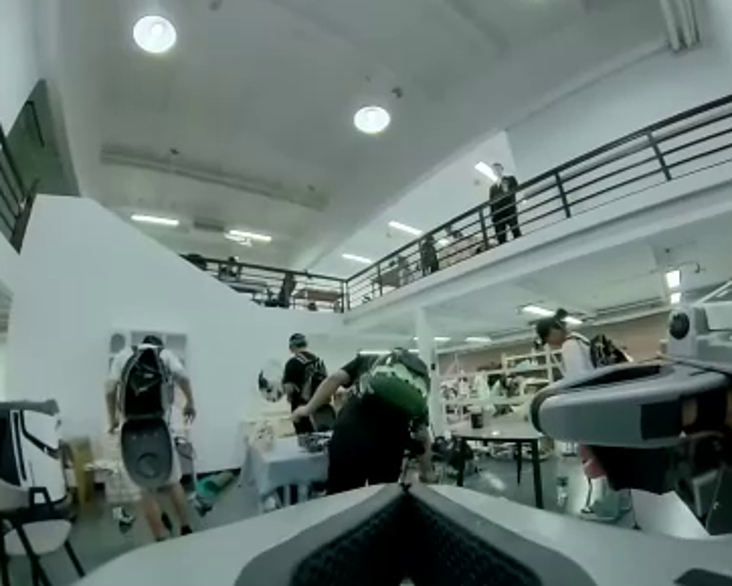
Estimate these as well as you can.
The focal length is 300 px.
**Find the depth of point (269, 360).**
The image puts point (269, 360) at a depth of 644 centimeters.

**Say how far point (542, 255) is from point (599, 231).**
Straight-line distance, point (542, 255) to point (599, 231): 109 centimeters.

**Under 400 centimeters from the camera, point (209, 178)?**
No.

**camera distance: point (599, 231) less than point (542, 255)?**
Yes.

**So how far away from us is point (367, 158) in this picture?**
The camera sees point (367, 158) at a depth of 940 centimeters.

